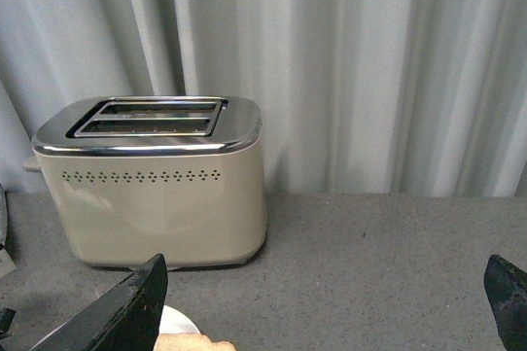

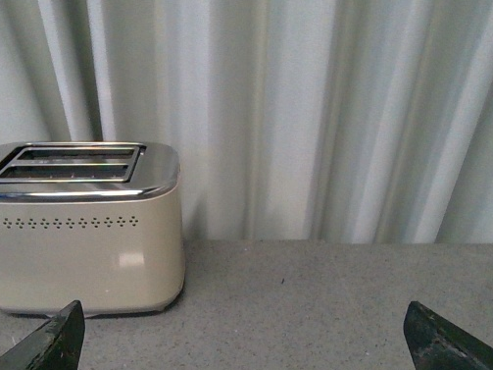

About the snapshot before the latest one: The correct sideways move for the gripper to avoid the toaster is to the right.
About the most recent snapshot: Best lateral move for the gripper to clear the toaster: right.
